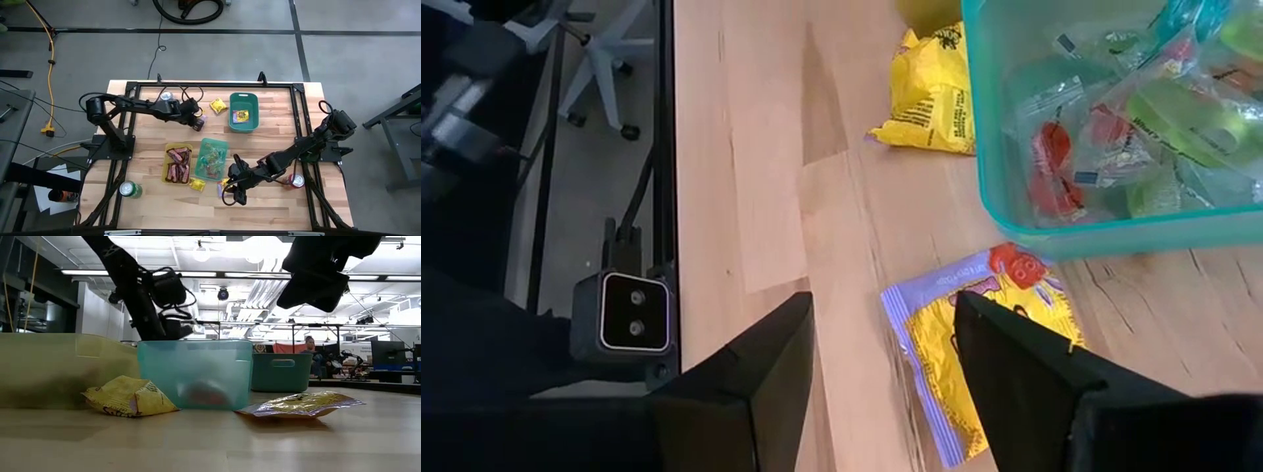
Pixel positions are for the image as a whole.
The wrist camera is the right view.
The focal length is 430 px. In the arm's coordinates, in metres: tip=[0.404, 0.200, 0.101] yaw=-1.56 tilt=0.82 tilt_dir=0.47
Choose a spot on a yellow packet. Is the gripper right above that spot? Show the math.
Yellow packet: at (944, 354)
Going straight down, the gripper lands at: (970, 347)
Error right in the image ~ -0.009 m
Error up in the image ~ -0.004 m
Image right, in the arm's axes = (cos(yaw), sin(yaw)) = (cos(-1.56), sin(-1.56)) = (0.011, -1.000)
Image up, in the arm's axes = (-sin(yaw), cos(yaw)) = (1.000, 0.011)
Move = error right * image right + error up * image up = -0.009 * (0.011, -1.000) + (-0.004) * (1.000, 0.011) = (-0.004, 0.009) m
Target = tip + move = (0.404, 0.200) + (-0.004, 0.009) = (0.400, 0.209) m
Length of the move = sqrt((-0.004)**2 + 0.009**2) = 0.010 m
Lined up (within 0.02 m)? 0.010 < 0.02, so yes
